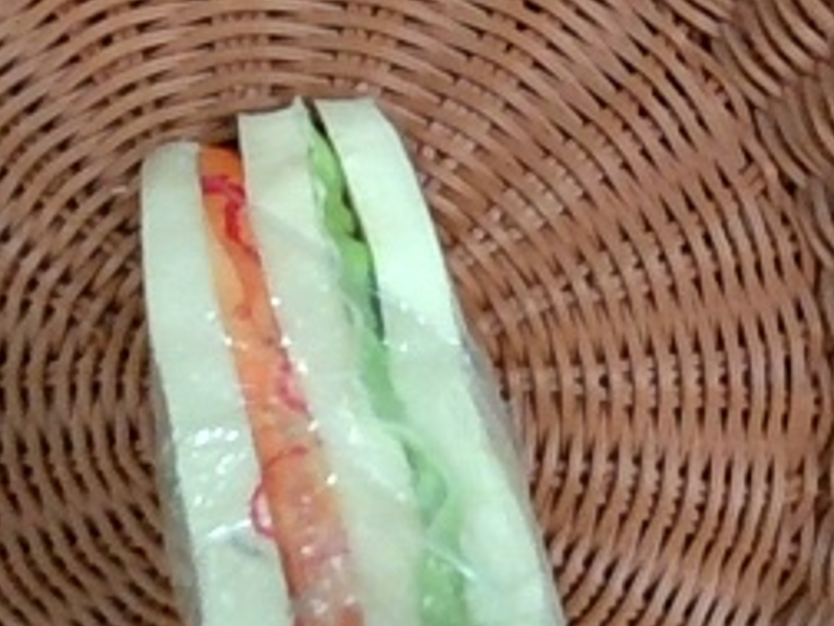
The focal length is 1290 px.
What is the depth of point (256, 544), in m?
0.181
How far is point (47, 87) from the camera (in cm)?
25.1
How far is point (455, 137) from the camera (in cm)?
25.4
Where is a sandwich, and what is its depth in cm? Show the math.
Location: (359, 558)
Endpoints: (192, 614), (538, 537)
Span in the image = √((538 − 192)² + (614 − 537)²) = 354 px
Physical span ≈ 5.1 cm
Depth = focal length × physical span ÷ span in the image = 1290 × 5.1 ÷ 354 = 18.6 cm
